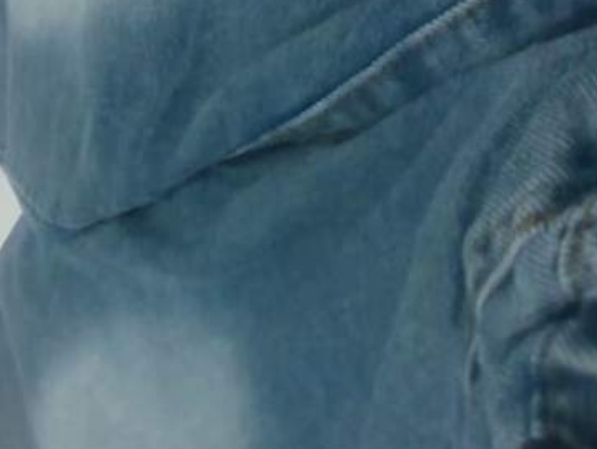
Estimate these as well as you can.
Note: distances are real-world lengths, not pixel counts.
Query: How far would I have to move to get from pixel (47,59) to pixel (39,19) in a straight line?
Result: about 0.018 m
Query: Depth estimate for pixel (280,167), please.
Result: about 0.322 m
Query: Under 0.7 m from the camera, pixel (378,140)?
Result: yes
